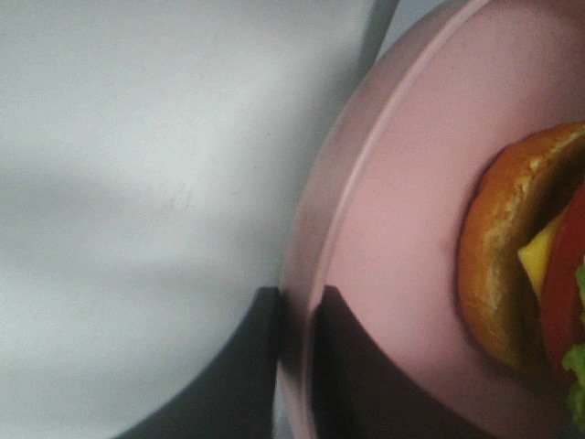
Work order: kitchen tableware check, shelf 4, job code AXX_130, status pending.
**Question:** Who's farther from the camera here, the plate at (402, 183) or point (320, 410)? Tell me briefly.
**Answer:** The plate at (402, 183) is the farther one.

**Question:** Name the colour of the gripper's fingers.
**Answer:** Black or very dark grey.

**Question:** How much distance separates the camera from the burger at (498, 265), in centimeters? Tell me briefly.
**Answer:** That's 15.4 cm.

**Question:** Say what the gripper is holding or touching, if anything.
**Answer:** The gripper is holding the rim of a pink plate or shallow bowl.

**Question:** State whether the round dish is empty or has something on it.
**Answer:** The dish has a burger on it.

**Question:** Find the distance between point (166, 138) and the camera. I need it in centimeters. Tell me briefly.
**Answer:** Estimated at 17.4 cm.

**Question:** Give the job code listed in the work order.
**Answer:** The job code is AXX_130.

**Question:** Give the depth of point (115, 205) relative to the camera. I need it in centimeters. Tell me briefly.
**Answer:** It's 17.0 cm away.

